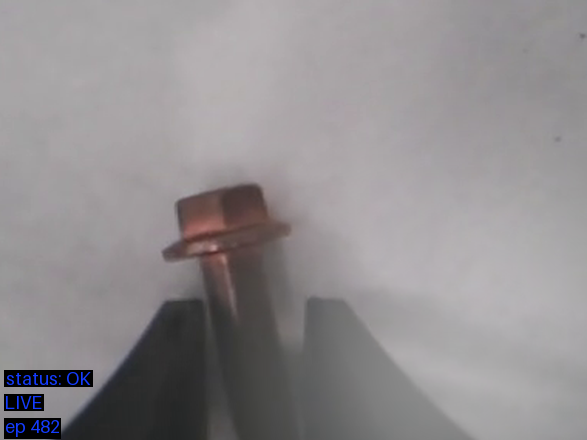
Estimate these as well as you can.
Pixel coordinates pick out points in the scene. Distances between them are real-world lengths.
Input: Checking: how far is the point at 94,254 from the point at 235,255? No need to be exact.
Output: approximately 0.03 m
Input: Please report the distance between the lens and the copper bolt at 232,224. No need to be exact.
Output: approximately 0.11 m
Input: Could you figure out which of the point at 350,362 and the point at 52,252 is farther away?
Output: the point at 52,252
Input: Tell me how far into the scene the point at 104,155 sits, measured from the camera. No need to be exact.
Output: approximately 0.14 m
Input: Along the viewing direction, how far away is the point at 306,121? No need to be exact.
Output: approximately 0.13 m
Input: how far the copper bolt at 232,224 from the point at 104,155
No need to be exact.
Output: approximately 0.03 m
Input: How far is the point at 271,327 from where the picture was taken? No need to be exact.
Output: approximately 0.12 m
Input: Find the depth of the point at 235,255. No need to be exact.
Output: approximately 0.12 m
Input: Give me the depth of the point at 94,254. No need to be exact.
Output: approximately 0.13 m
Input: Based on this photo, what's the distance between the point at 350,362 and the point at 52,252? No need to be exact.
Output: approximately 0.06 m
